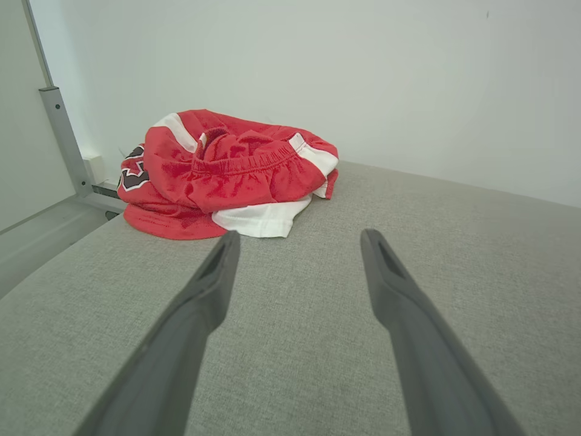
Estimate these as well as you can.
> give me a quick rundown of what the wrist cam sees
A crumpled red and white piece of clothing with an elastic-looking band lies on a flat grey surface, toward the left and near a pale wall. Two dark gripper fingers reach in from the bottom, open and holding nothing. There's a grey metal upright and a pale panel at the left edge.
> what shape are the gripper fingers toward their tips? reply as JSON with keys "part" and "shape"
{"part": "gripper fingers", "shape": "tapered, narrowing to rounded tips"}
> What's the distance to the garment at 224,173 from the camera position? Use a full sentence.
The camera sees the garment at 224,173 at a depth of 0.321 m.
> What distance is the point at 67,205 from the camera at? Use a full sentence.
From the look of it, the point at 67,205 is 0.921 m from the camera.
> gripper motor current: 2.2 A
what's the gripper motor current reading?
2.2 A
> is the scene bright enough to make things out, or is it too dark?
It's bright enough, with soft, even light and no heavy shadows.
